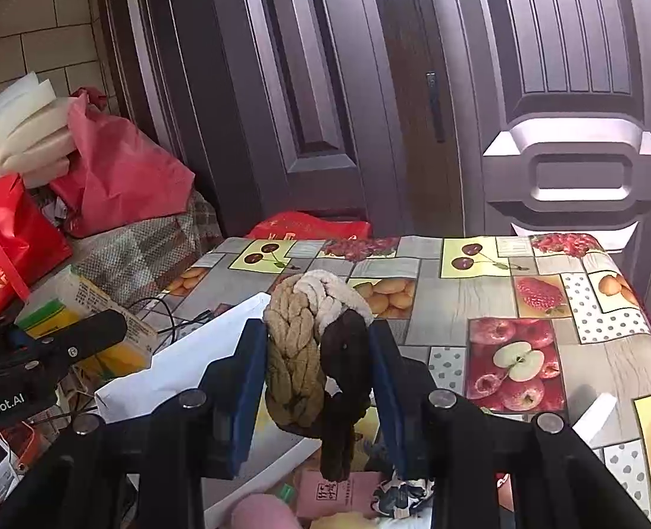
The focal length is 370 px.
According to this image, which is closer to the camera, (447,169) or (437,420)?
(437,420)

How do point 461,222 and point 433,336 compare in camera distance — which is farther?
point 461,222

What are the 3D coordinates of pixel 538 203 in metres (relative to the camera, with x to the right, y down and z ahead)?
(0.532, -0.141, 0.795)

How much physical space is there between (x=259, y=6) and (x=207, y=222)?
1.982 ft

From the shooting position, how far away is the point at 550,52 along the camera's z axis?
607 millimetres

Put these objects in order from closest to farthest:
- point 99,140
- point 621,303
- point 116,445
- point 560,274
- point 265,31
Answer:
point 116,445
point 621,303
point 560,274
point 99,140
point 265,31

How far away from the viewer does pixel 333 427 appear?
0.112m

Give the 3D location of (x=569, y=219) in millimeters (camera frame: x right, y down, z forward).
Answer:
(619, -101, 778)

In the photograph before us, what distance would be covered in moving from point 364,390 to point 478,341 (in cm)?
38.8

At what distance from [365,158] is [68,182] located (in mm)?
748

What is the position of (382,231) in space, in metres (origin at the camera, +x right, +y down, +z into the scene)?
(0.158, -0.091, 1.003)

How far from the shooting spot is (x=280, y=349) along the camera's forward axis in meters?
0.113

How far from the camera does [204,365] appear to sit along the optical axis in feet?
1.621

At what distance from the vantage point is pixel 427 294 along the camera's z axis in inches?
21.84

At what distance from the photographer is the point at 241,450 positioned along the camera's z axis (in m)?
0.071

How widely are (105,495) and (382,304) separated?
0.522 m

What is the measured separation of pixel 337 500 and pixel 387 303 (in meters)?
0.336

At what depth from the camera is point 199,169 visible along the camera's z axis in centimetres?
91.9

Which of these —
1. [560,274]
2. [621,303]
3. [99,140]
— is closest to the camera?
[621,303]

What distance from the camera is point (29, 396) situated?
10.2 cm

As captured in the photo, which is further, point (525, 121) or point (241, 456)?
point (525, 121)

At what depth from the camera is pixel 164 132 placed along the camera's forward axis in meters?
0.882

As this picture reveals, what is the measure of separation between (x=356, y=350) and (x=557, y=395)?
35.9cm
